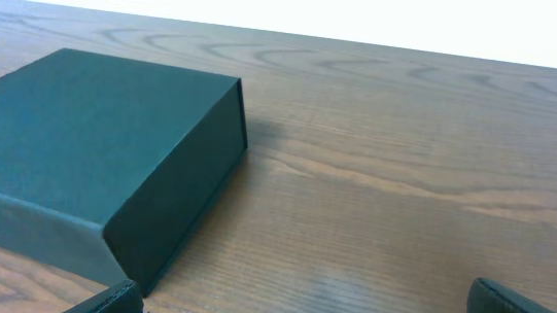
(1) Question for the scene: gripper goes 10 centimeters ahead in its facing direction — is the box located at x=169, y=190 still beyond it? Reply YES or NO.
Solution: YES
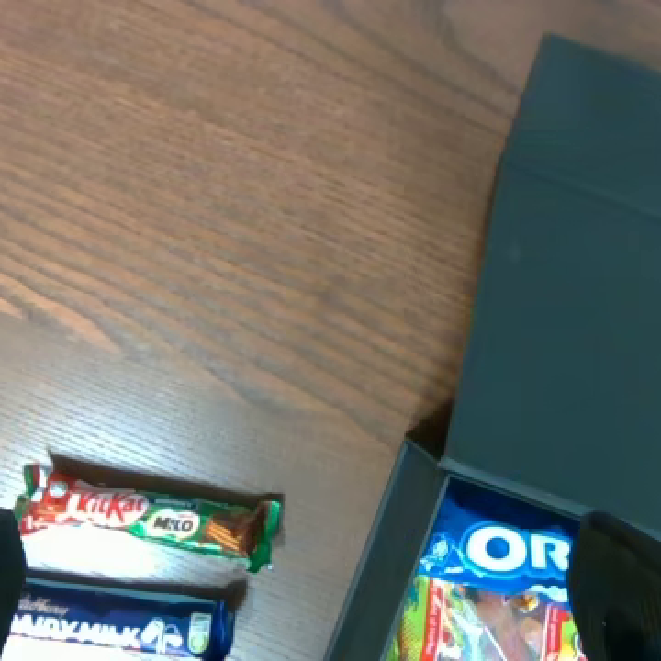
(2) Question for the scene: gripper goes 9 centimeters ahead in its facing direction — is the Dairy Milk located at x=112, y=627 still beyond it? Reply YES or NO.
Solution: YES
